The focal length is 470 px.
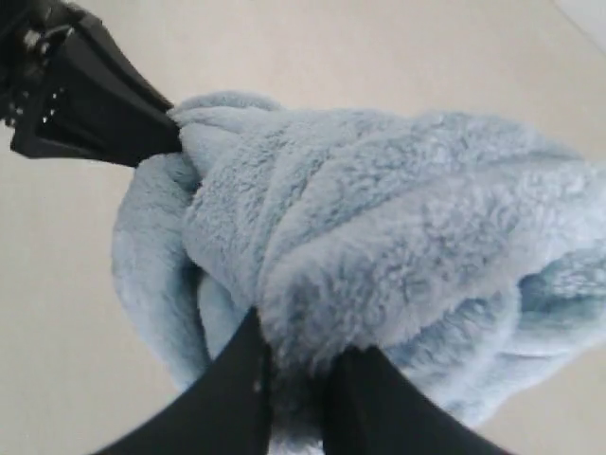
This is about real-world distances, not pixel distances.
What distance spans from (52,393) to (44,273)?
0.095 meters

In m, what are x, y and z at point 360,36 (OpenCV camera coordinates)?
(0.061, -0.178, 0.488)

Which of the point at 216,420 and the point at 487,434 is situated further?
the point at 487,434

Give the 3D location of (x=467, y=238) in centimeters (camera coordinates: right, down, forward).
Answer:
(3.3, 0.6, 9.3)

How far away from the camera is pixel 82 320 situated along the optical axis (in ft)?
1.202

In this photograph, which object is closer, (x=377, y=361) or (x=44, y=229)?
(x=377, y=361)

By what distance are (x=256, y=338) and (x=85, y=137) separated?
135 mm

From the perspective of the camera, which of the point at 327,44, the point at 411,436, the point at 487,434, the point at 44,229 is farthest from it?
the point at 327,44

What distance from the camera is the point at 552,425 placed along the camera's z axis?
0.333 m

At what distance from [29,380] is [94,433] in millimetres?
65

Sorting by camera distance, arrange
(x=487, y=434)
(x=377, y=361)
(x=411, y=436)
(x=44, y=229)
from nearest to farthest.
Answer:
(x=411, y=436)
(x=377, y=361)
(x=487, y=434)
(x=44, y=229)

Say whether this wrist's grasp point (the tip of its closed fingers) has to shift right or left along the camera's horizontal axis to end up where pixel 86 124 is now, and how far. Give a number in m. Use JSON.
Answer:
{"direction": "left", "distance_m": 0.085}

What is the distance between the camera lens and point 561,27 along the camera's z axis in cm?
50.0

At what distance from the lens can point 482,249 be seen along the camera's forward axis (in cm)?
9.5

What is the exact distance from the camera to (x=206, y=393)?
2.92 inches

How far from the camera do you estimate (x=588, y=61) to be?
1.574 ft

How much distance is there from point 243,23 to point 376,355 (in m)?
0.465

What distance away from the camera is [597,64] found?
0.478 meters

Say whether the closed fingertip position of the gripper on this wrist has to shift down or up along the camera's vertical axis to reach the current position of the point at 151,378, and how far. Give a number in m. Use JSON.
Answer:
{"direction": "down", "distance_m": 0.094}

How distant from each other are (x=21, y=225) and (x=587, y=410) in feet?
1.531

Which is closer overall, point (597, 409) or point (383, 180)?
point (383, 180)

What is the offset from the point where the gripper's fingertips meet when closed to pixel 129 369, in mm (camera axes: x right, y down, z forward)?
(-128, 89, 231)

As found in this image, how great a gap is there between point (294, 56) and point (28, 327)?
338mm

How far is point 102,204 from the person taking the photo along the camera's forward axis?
0.408 m

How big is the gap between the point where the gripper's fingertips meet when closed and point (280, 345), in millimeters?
36

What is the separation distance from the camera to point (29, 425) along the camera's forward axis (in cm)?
33.5

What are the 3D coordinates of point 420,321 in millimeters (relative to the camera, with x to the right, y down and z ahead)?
(23, 23, 92)
